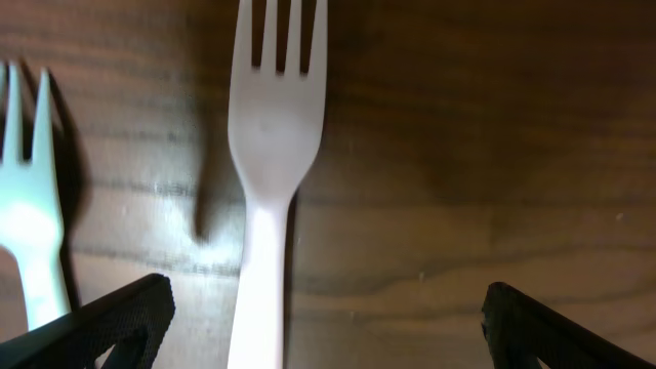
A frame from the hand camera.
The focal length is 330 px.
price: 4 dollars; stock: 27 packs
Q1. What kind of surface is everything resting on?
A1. It is a dark brown surface with a wood-grain look.

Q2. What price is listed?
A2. 4 dollars

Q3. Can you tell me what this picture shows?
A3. Pale forks lie on a dark, wood-grained surface, with the black tips of a gripper showing at the lower edges.

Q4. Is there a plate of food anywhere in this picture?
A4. No, there is no plate of food in view.

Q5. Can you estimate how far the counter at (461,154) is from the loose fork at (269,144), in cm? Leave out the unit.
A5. 5.9

